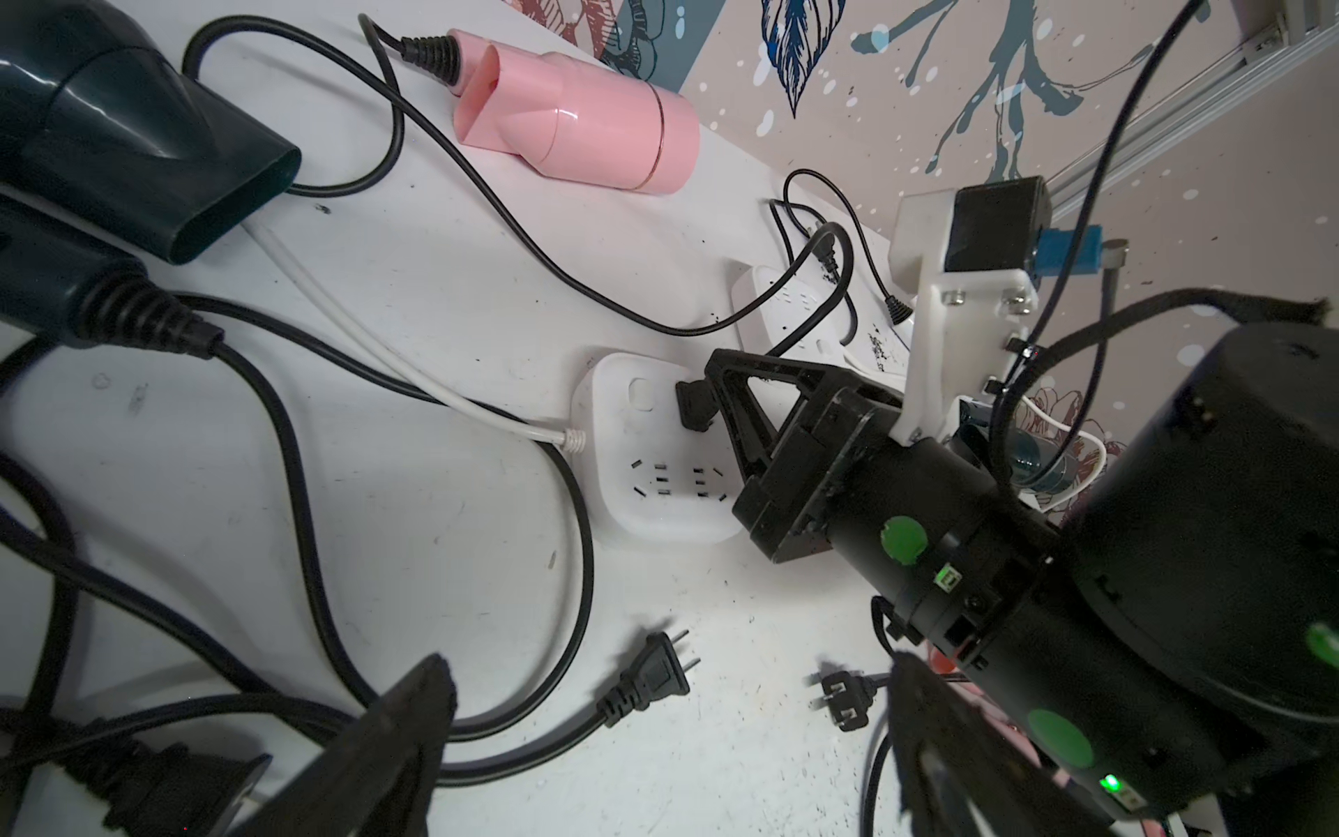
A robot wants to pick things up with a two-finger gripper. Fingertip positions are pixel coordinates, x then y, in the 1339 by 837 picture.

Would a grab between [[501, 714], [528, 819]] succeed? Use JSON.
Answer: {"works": false, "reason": "slips"}

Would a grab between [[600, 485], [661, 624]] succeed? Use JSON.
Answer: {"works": false, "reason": "finger_hits_object"}

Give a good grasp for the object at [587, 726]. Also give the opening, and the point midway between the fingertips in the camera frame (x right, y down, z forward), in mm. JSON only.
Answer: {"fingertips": [[592, 663], [621, 752]], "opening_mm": 35, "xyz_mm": [-26, 122, 205]}

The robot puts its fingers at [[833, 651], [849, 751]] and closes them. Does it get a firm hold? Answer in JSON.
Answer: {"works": true}

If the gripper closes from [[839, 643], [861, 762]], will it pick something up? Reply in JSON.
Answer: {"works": true}

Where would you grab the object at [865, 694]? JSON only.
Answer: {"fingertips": [[845, 655], [857, 751]]}

